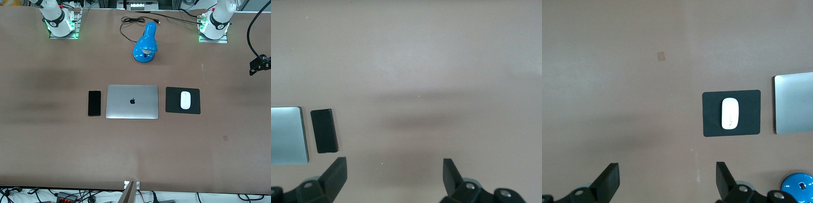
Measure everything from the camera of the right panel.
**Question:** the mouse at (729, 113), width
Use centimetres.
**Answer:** My estimate is 6.0 centimetres.

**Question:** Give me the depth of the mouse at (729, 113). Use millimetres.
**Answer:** 569 millimetres, roughly.

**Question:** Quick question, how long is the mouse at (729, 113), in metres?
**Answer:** It measures roughly 0.111 metres.

